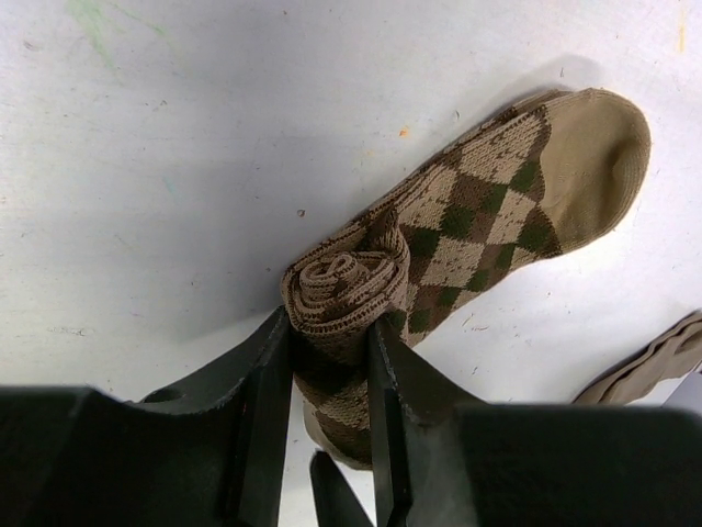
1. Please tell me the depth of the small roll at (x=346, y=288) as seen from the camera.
Approximately 0.135 m.
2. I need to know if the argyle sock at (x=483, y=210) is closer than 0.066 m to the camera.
no
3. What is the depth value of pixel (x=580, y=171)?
0.167 m.
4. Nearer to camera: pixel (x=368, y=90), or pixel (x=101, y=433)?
Pixel (x=101, y=433), I think.
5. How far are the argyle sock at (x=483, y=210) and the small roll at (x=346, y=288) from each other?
Roughly 0.065 m.
